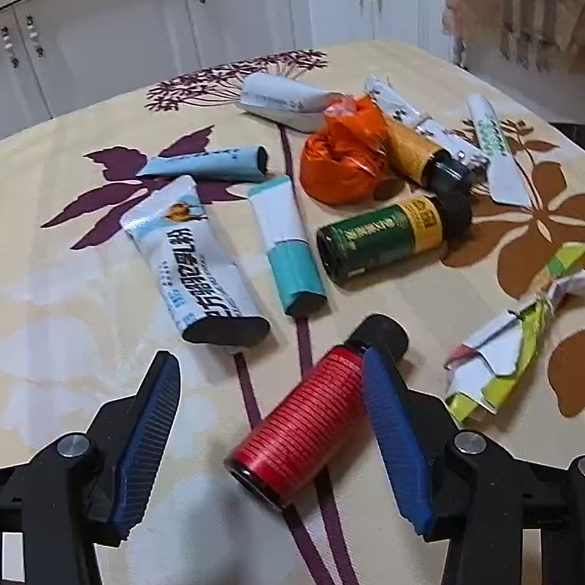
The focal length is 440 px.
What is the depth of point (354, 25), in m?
0.974
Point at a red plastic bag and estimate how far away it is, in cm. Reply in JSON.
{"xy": [344, 161], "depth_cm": 20.9}
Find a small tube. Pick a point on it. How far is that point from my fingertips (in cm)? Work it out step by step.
Where the fingertips would meet: at (269, 365), depth ~ 13.1 cm
Small tube: at (273, 200), depth ~ 21.6 cm
Forward = object depth - fingertip depth = 21.6 - 13.1 = 8.5 cm
Right of the fingertips ~ 0.2 cm
Down from the fingertips ~ -6.1 cm
Distance = sqrt(forward**2 + right**2 + down**2) = sqrt(8.5**2 + 0.2**2 + (-6.1)**2) = 10.5 cm
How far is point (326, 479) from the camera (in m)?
0.123
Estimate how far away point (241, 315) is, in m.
0.152
